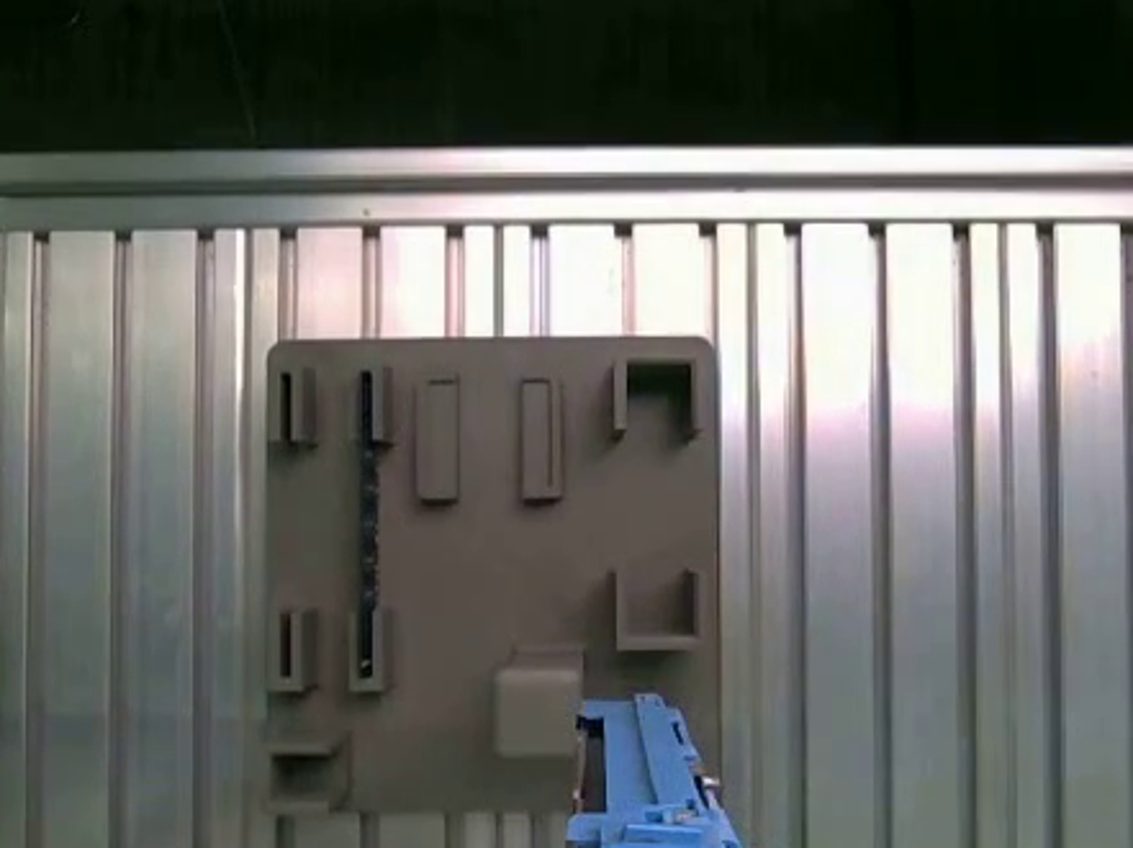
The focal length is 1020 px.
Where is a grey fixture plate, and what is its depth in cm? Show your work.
Position in the image: (494, 571)
Opposite edges: (494, 337), (494, 810)
Apparent span = 810 − 337 = 473 px
True span ≈ 21.6 cm
Depth = focal length × true span ÷ apparent span = 1020 × 21.6 ÷ 473 = 46.6 cm
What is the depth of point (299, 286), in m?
0.47
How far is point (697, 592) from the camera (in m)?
0.43
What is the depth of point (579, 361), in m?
0.46
